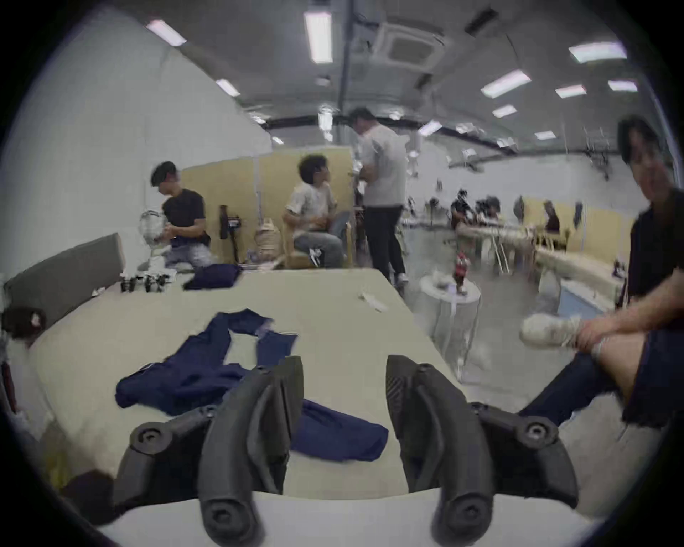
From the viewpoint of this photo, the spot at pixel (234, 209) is 187.5 cm away.
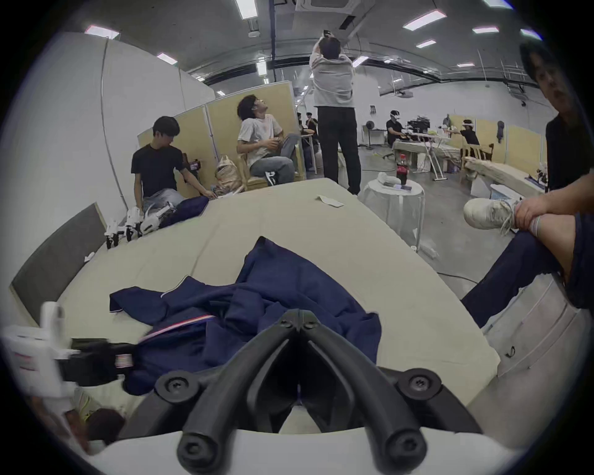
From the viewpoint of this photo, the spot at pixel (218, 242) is 55.4 cm away.
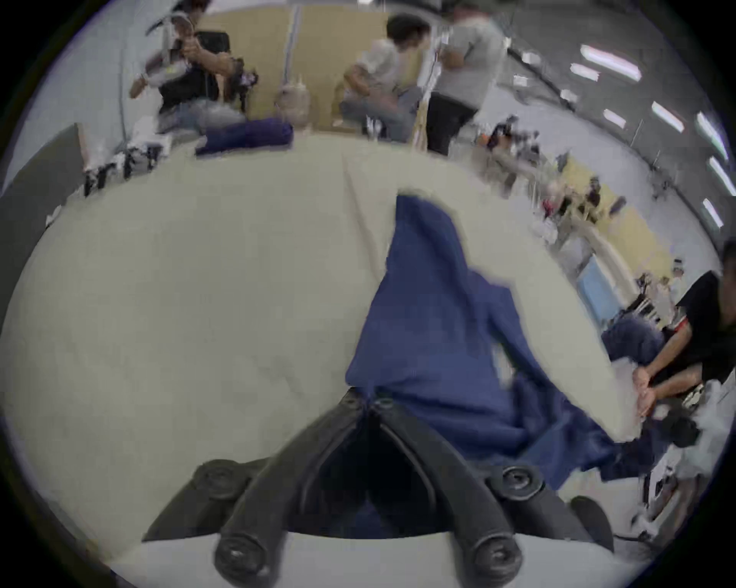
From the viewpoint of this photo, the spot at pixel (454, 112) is 95.2 cm away.
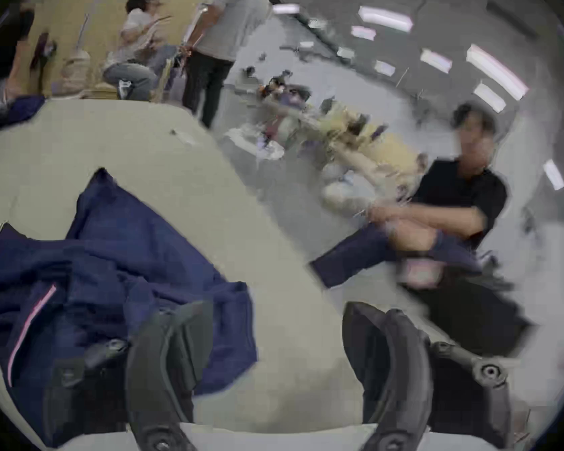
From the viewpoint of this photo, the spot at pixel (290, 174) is 227.3 cm away.
